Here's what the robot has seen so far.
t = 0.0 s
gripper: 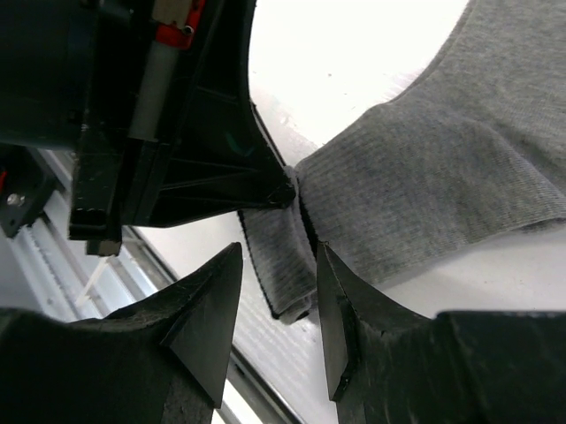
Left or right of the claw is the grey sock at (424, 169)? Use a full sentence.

To line up with the grey sock at (424, 169), the gripper must shift right.

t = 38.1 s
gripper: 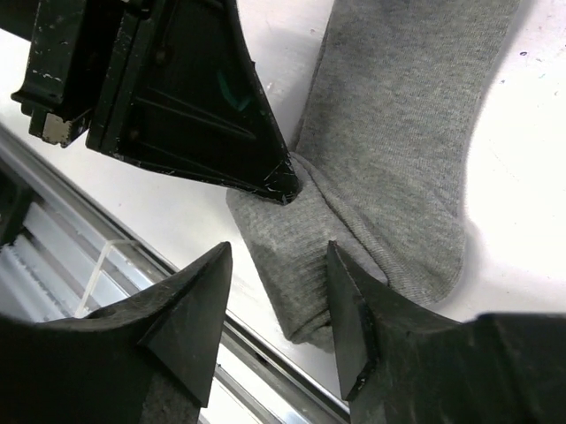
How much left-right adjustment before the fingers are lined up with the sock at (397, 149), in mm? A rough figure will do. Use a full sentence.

To be in line with the sock at (397, 149), the fingertips should slide 54 millimeters to the right.

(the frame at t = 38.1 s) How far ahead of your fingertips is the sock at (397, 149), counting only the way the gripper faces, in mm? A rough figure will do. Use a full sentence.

The along-axis distance from the fingertips to the sock at (397, 149) works out to 42 millimeters.

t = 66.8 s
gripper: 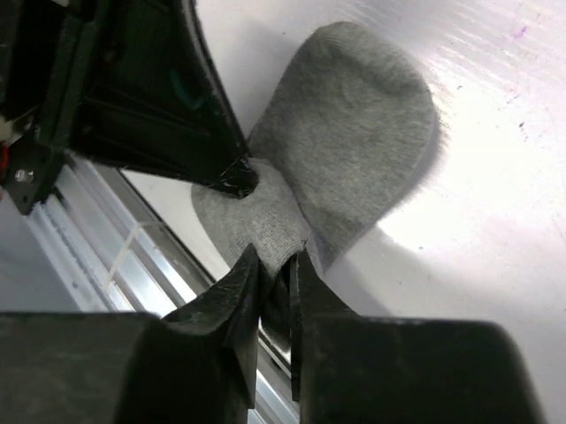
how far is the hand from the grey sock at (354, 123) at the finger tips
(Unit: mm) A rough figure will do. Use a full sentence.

The distance from the fingertips to the grey sock at (354, 123) is 70 millimeters.

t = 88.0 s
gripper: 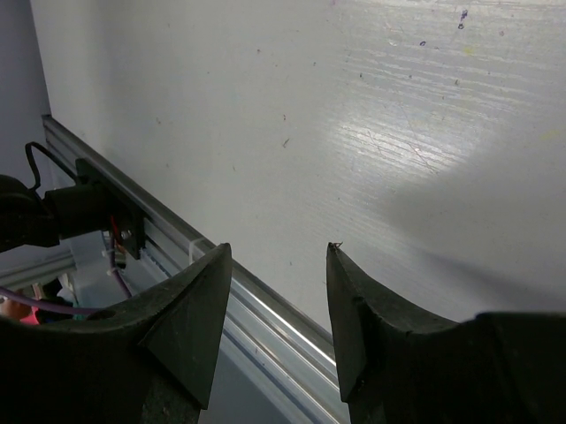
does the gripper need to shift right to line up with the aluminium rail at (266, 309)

nope

